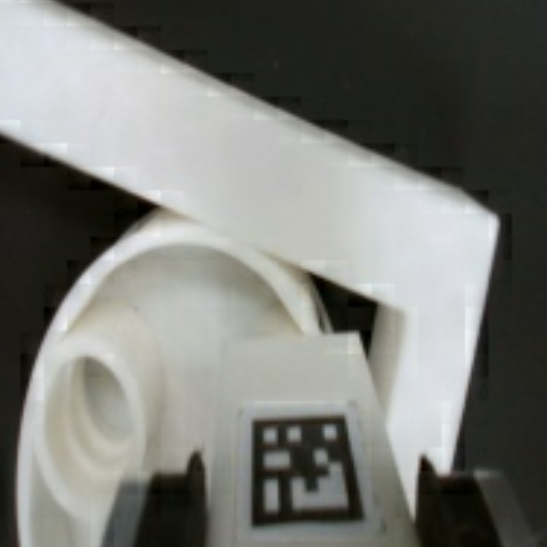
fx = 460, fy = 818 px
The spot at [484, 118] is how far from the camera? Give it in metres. The spot at [484, 118] sits about 0.147 m away.
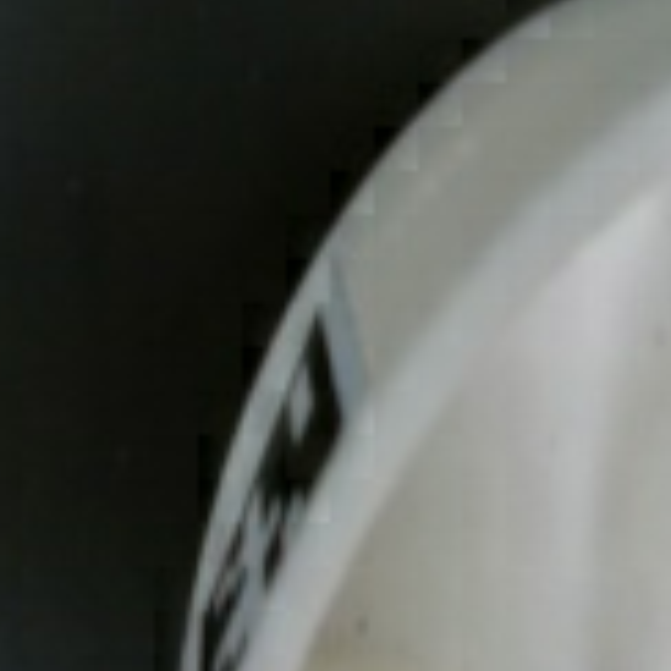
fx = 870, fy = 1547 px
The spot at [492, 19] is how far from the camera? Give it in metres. The spot at [492, 19] sits about 0.102 m away.
